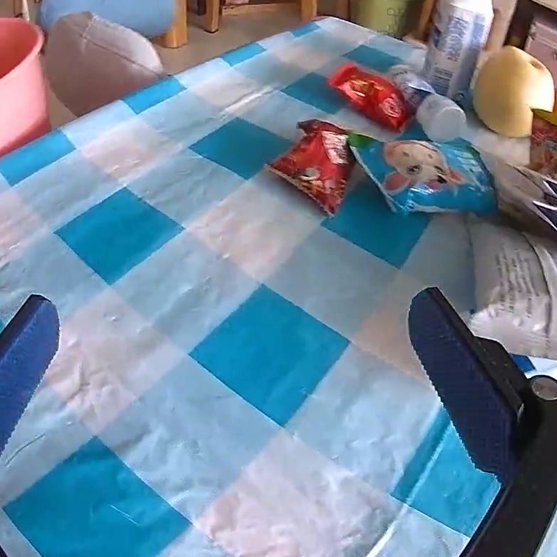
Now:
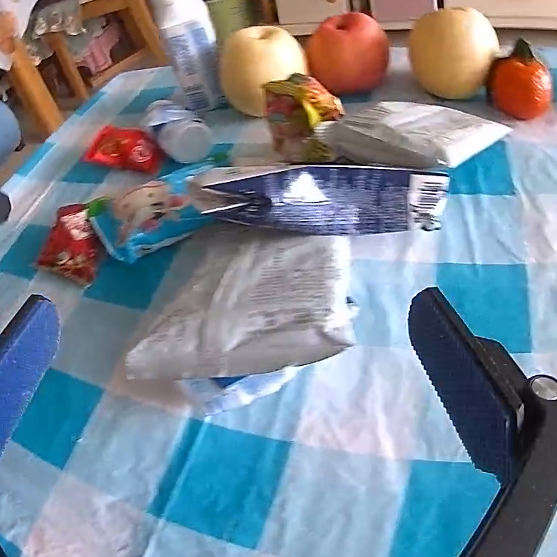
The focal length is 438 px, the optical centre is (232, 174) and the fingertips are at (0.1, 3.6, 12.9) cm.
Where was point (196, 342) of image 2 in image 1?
[544, 324]
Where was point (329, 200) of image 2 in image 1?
out of view
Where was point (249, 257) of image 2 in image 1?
[550, 260]
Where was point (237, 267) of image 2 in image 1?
[548, 265]
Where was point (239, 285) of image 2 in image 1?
out of view
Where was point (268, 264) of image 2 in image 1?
out of view
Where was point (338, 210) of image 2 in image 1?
out of view
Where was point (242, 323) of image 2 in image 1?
out of view
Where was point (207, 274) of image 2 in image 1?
[520, 260]
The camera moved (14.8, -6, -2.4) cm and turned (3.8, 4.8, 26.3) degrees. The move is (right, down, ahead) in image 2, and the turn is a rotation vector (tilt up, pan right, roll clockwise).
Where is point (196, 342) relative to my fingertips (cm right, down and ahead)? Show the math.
Match in image 1: (544, 324)
Lens distortion: too large to triangulate
Estimated depth ~ 17.3 cm
Right of the camera ~ -1.5 cm
Down from the camera ~ 7.1 cm
From the fingertips = (right, down, depth) - fingertips = (-1.5, 7.1, 17.3) - (0.1, 3.6, 12.9) = (-1.6, 3.5, 4.4) cm
Would closing now pinch that exact spot? no
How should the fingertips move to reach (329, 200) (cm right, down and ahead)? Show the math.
Match in image 1: out of view, so can't triangulate
Estimated depth ~ 21.8 cm
Right of the camera ~ 5.0 cm
Down from the camera ~ 1.3 cm
From the fingertips = (right, down, depth) - fingertips = (5.0, 1.3, 21.8) - (0.1, 3.6, 12.9) = (4.9, -2.3, 8.9) cm
Would closing now pinch that exact spot? no
